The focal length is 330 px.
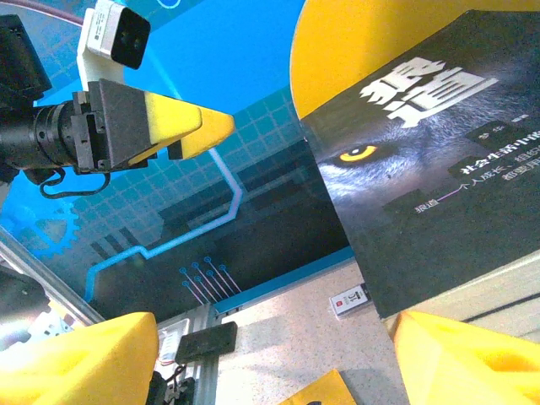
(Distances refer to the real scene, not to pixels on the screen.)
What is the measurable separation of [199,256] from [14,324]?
0.413 metres

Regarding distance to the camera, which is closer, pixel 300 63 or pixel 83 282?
pixel 300 63

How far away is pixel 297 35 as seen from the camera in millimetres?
242

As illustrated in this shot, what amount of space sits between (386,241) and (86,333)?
0.092 metres

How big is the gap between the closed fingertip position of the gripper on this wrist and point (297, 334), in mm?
617

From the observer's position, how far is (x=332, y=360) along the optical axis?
0.582 meters

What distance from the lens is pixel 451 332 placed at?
76mm

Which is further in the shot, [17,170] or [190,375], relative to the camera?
[190,375]

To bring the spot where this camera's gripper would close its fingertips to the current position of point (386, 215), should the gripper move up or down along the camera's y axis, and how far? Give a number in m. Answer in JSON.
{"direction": "up", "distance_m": 0.031}

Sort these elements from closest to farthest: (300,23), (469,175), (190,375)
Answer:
(469,175) < (300,23) < (190,375)

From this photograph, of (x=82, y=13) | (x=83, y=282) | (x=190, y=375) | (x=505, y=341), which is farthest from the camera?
(x=83, y=282)

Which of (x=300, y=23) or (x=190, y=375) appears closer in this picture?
(x=300, y=23)

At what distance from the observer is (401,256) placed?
0.105m

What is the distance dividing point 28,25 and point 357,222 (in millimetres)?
701

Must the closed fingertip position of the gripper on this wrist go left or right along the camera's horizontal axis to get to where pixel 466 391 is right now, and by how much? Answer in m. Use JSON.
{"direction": "right", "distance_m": 0.036}

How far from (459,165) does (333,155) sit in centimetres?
7.2

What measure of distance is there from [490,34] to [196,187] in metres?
0.606

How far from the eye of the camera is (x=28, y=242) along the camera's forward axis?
0.768 m

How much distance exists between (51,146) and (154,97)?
124mm

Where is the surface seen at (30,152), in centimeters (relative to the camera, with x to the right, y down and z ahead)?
(-20.6, -4.6, 28.0)

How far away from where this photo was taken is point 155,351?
9.3 cm

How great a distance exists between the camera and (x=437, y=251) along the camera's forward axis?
9.9cm

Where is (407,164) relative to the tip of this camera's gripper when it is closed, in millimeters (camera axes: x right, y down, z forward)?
(57, -53, 48)

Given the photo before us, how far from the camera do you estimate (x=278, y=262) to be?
32.82 inches

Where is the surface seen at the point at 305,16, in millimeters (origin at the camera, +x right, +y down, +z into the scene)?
(24, -136, 236)

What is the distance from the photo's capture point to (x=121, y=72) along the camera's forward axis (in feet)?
0.950

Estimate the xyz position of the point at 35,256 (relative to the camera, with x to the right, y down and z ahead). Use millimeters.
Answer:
(-567, 123, 787)
